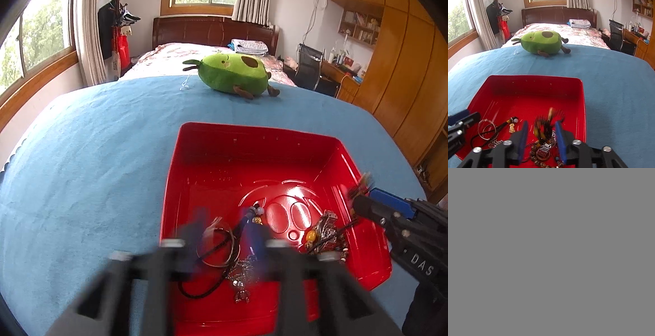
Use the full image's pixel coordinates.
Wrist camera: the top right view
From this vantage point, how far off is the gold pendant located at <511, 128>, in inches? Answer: 8.1 in.
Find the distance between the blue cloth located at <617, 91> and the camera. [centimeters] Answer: 28.1 cm.
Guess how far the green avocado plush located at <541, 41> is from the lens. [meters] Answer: 0.402 m.
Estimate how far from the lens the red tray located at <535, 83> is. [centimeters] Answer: 25.6 cm.
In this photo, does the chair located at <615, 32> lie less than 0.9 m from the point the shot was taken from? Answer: No.
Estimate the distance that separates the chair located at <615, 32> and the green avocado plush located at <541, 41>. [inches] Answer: 80.6 in.
